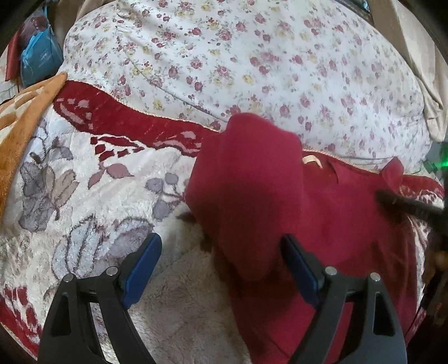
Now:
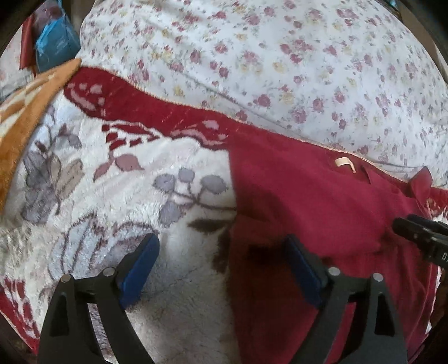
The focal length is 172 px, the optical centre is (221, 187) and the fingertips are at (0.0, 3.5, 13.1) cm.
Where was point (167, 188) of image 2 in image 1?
[157, 189]
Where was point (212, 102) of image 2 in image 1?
[189, 114]
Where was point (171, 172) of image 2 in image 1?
[159, 176]
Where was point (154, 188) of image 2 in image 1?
[146, 189]
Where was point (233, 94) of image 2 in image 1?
[208, 106]
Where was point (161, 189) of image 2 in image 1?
[153, 190]
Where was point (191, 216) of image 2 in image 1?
[179, 210]
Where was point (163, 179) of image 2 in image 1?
[153, 182]
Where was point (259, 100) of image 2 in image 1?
[231, 110]
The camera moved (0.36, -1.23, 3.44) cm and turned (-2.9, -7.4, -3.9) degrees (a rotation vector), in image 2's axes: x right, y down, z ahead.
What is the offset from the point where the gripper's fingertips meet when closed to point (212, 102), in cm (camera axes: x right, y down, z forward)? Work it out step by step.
In image 1: (189, 114)
Lens distortion: small
Without the rotation = (189, 114) rotated by (2.9, 7.4, 3.9) degrees = (216, 103)
Disparity in x = 216 - 212 = 4 px, too small to triangulate
Depth ~ 30.9 cm
Right of the camera ~ -1.7 cm
Down from the camera ~ -16.7 cm
From the fingertips = (right, down, depth) - fingertips = (-1.7, -16.7, 30.9) - (0.0, 3.5, 13.1) = (-1.7, -20.2, 17.8) cm
Would closing now pinch that exact spot? no
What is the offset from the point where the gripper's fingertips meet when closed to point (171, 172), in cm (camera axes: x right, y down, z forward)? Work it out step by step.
In image 1: (159, 176)
Lens distortion: too large to triangulate
Depth ~ 16.8 cm
Right of the camera = (x - centre x) * depth / focal length = (171 - 221) * 16.8 / 172 = -4.9 cm
Down from the camera = (y - centre y) * depth / focal length = (172 - 187) * 16.8 / 172 = -1.5 cm
From the fingertips = (right, down, depth) - fingertips = (-4.9, -1.5, 16.8) - (0.0, 3.5, 13.1) = (-4.9, -5.0, 3.7) cm
Would closing now pinch that exact spot? no
